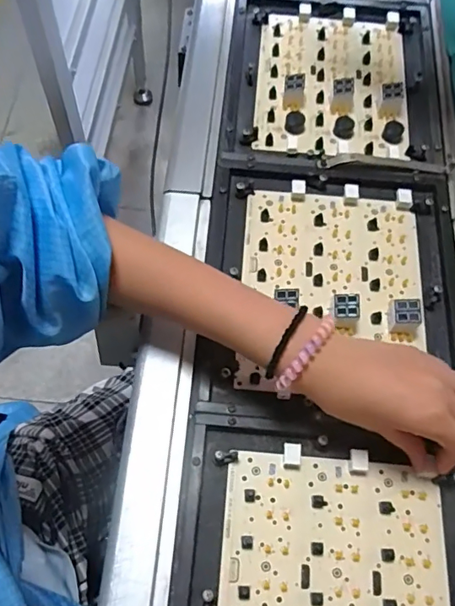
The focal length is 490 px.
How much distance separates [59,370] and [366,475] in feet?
3.36

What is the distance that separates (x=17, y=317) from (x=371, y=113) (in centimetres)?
43.1

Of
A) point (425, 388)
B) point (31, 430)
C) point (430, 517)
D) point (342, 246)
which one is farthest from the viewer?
point (31, 430)

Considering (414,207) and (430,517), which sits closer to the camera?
(430,517)

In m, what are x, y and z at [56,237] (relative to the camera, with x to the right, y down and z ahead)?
(-0.112, -0.039, 0.327)

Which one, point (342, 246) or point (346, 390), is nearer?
point (346, 390)

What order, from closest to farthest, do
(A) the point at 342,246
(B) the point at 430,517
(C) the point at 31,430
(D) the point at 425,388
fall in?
(D) the point at 425,388, (B) the point at 430,517, (A) the point at 342,246, (C) the point at 31,430

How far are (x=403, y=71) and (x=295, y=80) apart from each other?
13.7cm

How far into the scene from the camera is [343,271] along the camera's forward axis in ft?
1.54

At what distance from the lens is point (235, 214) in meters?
0.50

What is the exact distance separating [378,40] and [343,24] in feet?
0.16

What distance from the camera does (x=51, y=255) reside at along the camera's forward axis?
32.8 cm

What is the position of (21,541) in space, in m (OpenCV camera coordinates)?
(-0.215, 0.251, 0.469)

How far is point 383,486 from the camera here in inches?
14.58

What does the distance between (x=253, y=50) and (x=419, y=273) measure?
1.083 feet

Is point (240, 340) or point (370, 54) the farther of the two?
point (370, 54)

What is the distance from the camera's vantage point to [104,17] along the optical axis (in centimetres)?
110.0

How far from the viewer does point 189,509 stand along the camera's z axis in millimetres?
349

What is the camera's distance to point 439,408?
317mm

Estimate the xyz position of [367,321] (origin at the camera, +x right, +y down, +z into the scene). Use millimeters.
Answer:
(125, 21, 443)

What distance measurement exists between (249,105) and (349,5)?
20.7 centimetres

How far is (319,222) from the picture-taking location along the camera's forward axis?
0.50 metres

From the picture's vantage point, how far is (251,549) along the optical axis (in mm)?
341
